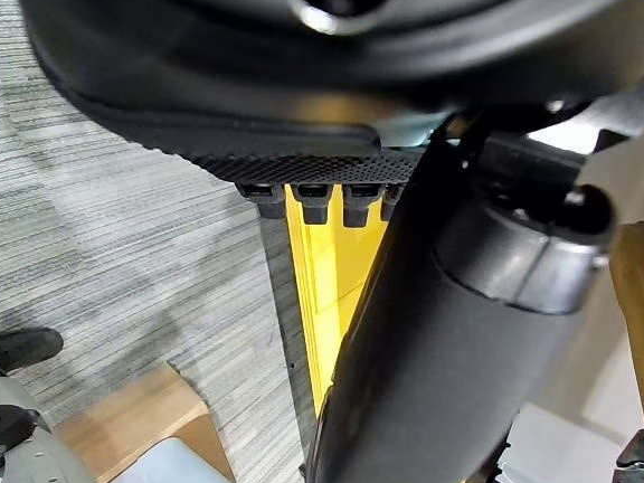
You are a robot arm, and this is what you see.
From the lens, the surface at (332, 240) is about 79.4 cm away.
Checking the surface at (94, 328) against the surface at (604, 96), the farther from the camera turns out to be the surface at (94, 328).
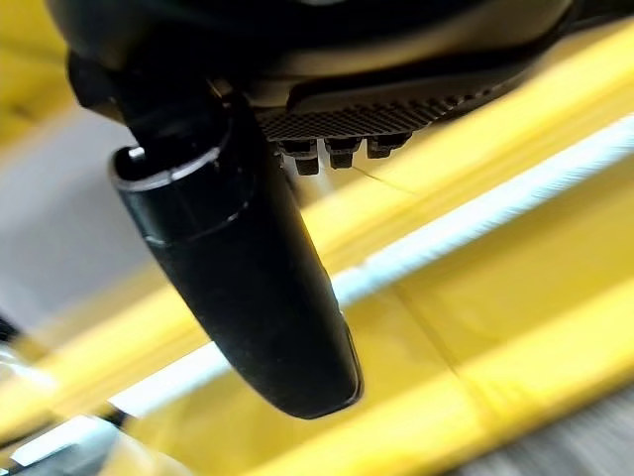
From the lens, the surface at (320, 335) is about 7.4 cm away.
